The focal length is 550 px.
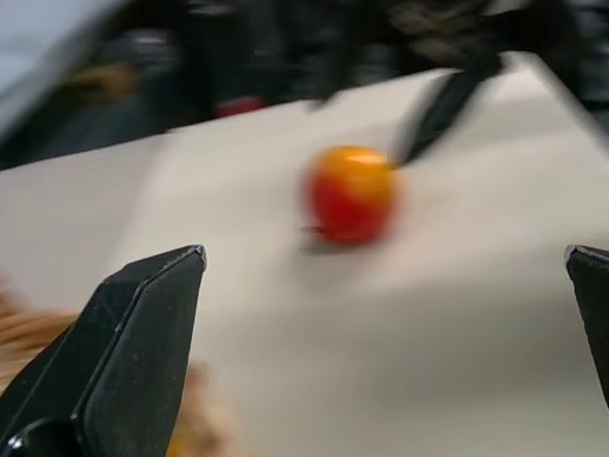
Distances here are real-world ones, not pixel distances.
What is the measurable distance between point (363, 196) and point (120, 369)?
286 millimetres

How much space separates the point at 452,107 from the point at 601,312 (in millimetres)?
190

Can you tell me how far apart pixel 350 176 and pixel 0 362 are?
0.214 meters

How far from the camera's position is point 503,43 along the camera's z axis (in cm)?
24.9

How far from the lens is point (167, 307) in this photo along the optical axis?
0.283 ft

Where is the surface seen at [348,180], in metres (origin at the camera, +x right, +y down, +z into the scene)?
(0.028, -0.031, 0.349)

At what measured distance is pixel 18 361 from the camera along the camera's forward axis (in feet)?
0.795

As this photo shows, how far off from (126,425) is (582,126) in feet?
1.468

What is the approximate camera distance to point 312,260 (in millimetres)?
388

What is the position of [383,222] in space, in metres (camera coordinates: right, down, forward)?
(0.051, -0.003, 0.354)

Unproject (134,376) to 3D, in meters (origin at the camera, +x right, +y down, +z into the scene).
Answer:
(-0.022, 0.020, 0.073)

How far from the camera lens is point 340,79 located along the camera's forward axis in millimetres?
305

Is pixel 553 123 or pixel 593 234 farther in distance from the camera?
pixel 553 123

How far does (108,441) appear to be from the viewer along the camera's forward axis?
0.065 metres

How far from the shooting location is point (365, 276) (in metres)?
0.360

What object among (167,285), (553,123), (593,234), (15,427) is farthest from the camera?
(553,123)

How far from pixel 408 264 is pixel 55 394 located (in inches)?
12.21

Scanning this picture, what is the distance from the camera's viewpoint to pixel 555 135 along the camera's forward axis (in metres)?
0.426

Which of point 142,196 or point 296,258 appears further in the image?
point 142,196

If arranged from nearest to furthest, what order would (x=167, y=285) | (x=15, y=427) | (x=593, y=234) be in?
(x=15, y=427)
(x=167, y=285)
(x=593, y=234)

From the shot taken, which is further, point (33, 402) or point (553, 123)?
point (553, 123)

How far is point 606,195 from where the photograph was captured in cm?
35.8

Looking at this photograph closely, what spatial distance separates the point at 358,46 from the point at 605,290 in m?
0.229
